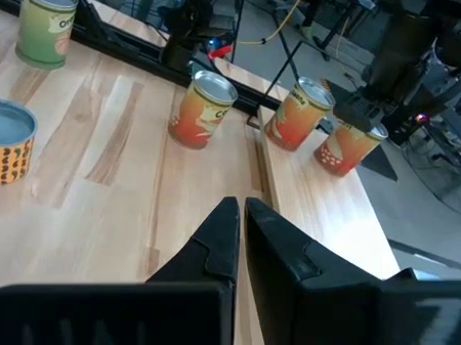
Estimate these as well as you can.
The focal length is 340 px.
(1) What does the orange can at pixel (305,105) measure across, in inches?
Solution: 2.4in
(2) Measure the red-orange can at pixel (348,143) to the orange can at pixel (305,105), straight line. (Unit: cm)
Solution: 10.0cm
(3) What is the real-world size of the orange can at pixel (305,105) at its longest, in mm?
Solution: 112mm
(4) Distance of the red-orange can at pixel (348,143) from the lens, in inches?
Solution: 20.7in
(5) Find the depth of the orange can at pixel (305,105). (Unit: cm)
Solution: 49.2cm
